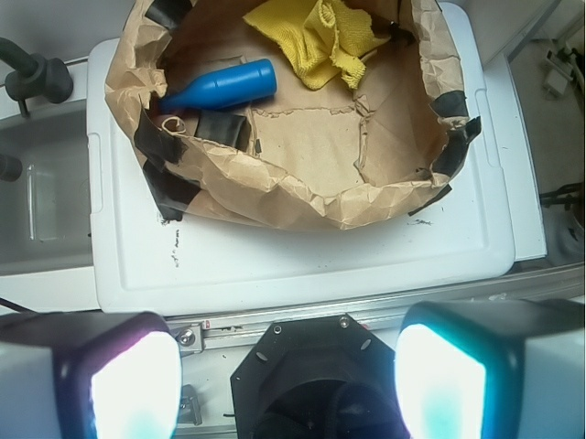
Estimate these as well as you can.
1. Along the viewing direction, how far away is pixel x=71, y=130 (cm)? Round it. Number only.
31
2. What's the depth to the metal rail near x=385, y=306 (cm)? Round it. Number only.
28
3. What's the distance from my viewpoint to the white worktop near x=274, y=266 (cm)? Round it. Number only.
29
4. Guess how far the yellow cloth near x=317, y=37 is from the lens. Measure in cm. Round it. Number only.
26
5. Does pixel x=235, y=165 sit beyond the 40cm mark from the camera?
No.
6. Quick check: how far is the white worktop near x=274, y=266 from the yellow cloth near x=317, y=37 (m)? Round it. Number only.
0.21
